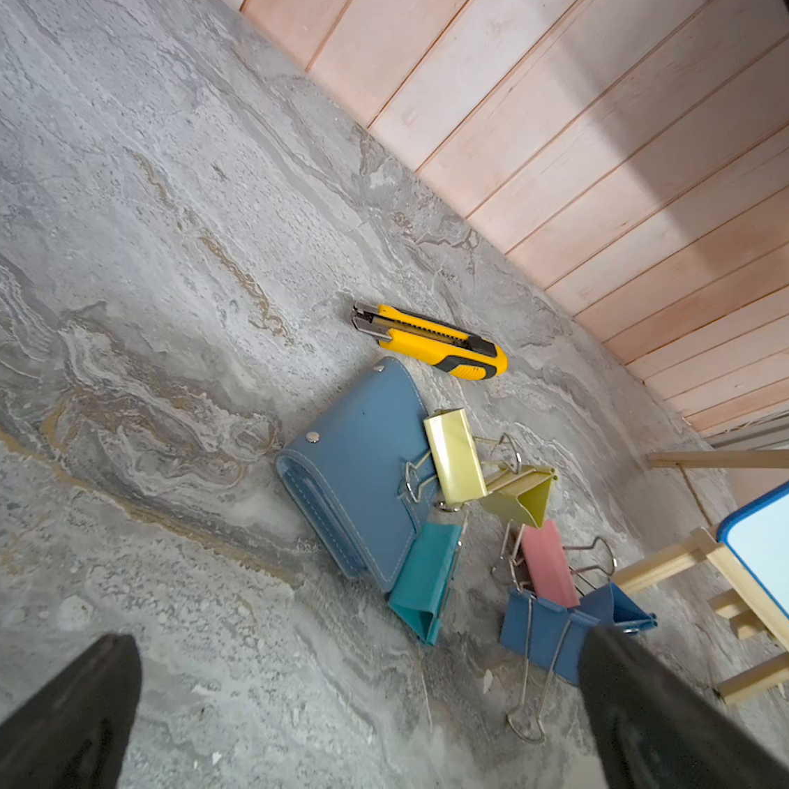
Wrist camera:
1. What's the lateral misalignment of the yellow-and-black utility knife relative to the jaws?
right 34 mm
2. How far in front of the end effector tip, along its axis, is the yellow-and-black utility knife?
224 mm
